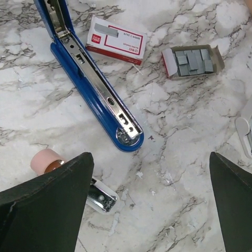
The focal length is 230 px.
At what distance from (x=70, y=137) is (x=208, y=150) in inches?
6.94

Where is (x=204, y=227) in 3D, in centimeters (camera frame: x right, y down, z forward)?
(10.2, 13.2, 28.1)

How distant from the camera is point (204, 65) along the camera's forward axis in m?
0.299

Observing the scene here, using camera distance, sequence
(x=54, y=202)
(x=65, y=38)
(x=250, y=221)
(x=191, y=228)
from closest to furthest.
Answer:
(x=250, y=221) < (x=54, y=202) < (x=65, y=38) < (x=191, y=228)

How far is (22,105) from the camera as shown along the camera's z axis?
262mm

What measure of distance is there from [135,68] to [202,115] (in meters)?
0.110

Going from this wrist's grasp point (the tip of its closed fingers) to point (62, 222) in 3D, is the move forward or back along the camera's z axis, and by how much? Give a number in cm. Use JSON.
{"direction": "back", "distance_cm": 4.2}

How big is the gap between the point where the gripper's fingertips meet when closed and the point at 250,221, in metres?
0.079

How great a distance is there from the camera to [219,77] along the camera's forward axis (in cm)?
31.5

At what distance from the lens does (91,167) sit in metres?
0.148

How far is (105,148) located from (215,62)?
0.189m

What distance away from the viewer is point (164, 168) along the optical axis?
0.923 ft

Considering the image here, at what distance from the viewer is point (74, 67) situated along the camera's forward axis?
0.847 feet

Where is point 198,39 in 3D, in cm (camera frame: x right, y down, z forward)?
(10.4, -12.5, 31.6)

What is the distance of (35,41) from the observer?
0.273 m

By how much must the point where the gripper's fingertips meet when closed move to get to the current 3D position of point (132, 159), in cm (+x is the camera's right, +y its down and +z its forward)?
(-0.8, 2.0, 12.7)

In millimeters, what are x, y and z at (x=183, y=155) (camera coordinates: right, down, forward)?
(75, 38, 288)

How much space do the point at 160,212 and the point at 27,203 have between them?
8.73 inches

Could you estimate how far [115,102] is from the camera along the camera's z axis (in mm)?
252

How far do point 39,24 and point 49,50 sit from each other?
0.104 ft

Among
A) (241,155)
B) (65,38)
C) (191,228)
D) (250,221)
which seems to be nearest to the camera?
(250,221)

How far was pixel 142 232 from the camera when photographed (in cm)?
26.6

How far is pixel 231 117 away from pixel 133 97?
145 mm

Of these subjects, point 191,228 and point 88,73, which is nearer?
point 88,73

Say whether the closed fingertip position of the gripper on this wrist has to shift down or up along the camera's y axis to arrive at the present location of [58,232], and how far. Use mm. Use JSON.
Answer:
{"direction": "down", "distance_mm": 25}

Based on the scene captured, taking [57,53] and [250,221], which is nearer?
[250,221]

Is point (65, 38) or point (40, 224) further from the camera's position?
point (65, 38)
